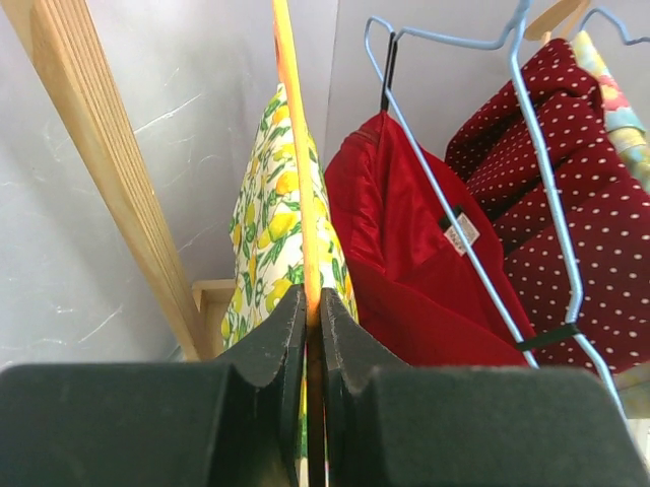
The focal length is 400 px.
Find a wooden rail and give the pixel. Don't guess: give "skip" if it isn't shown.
(102,152)
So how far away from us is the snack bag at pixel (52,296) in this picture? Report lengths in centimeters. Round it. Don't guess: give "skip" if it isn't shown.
skip
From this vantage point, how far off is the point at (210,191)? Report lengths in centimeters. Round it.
~52 cm
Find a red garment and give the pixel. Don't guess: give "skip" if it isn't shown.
(406,253)
